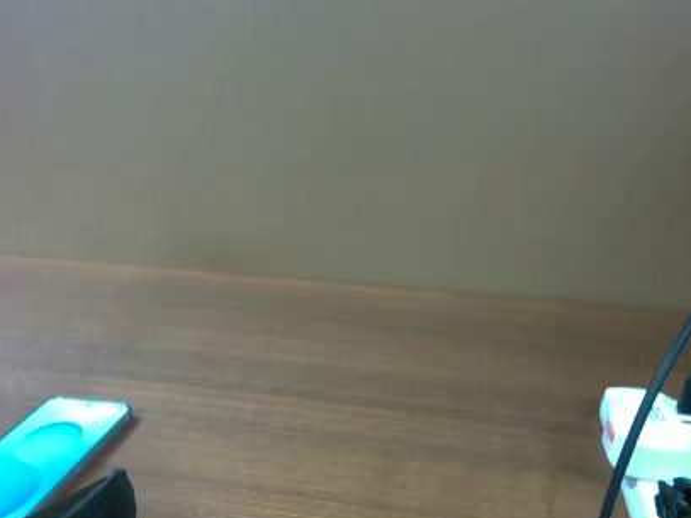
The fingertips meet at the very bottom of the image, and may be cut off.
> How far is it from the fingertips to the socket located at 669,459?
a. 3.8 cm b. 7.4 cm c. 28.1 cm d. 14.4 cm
c.
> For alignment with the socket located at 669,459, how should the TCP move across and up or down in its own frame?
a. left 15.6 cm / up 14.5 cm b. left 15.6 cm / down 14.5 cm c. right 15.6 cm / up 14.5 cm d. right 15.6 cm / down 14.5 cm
d.
